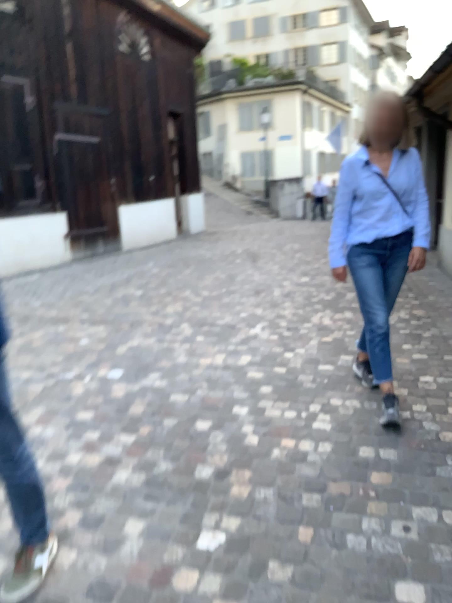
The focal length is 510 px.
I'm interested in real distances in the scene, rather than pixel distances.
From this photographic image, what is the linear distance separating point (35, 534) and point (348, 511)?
1.16 m

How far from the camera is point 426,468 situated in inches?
86.7

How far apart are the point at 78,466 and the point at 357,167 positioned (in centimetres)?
207

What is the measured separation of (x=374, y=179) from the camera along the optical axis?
2666mm

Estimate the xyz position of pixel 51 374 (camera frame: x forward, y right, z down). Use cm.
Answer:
(353, -121, 55)

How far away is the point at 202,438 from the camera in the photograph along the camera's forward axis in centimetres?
259

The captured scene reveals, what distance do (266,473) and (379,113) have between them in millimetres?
1826

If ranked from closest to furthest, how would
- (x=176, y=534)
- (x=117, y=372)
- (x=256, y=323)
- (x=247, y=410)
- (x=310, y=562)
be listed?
(x=310, y=562) → (x=176, y=534) → (x=247, y=410) → (x=117, y=372) → (x=256, y=323)

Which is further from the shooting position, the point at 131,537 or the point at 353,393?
the point at 353,393

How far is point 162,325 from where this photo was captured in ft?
15.0

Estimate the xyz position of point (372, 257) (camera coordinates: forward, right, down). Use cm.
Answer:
(273, 79, -20)

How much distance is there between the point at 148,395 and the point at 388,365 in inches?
56.5

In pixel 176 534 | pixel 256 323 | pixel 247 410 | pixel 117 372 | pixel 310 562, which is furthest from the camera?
pixel 256 323

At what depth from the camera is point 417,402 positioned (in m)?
2.79

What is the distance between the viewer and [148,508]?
2.06 metres

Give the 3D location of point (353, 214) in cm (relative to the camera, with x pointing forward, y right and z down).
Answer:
(270, 68, -43)

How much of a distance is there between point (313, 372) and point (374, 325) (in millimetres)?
721

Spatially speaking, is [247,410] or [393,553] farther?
[247,410]

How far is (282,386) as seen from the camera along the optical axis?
3.15 metres

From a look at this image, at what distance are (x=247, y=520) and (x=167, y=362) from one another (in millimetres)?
1812

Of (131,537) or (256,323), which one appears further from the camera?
(256,323)

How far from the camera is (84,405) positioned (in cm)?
304

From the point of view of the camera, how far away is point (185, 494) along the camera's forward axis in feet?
7.02
